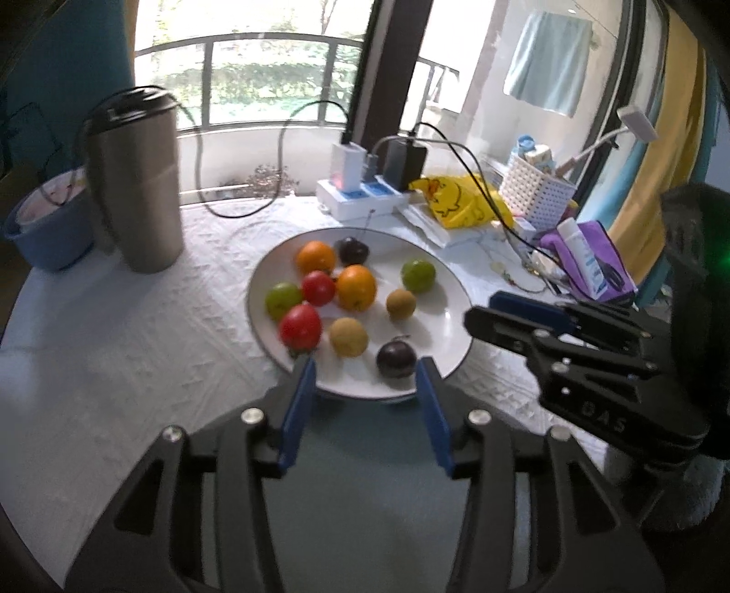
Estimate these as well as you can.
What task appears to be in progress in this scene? Handling fruit-like items
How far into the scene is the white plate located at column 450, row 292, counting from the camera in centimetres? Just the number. 24.0
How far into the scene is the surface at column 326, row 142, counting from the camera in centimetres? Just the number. 161.6
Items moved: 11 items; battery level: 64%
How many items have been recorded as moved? The record states that 11 items have been moved.
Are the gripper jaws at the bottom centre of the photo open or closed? The gripper jaws are open.
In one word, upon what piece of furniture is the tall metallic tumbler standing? Table
